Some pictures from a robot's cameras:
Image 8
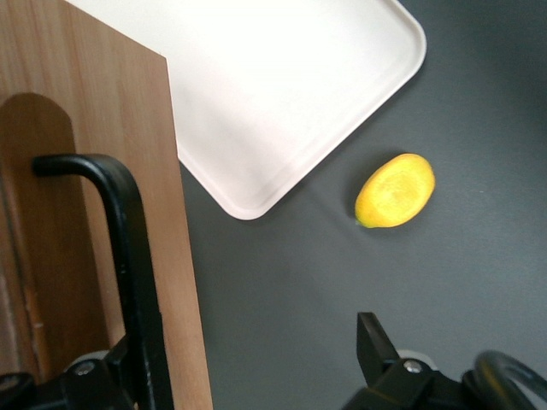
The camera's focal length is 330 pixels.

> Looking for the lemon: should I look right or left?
Right
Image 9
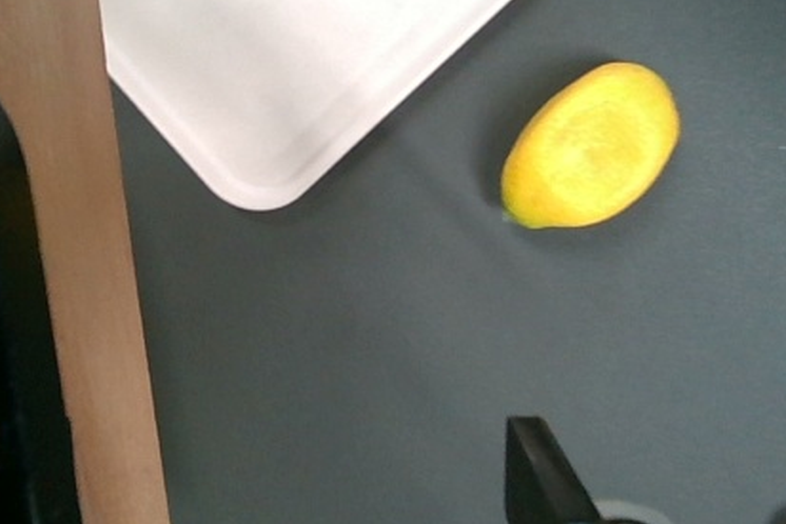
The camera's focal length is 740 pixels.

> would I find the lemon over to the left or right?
Right
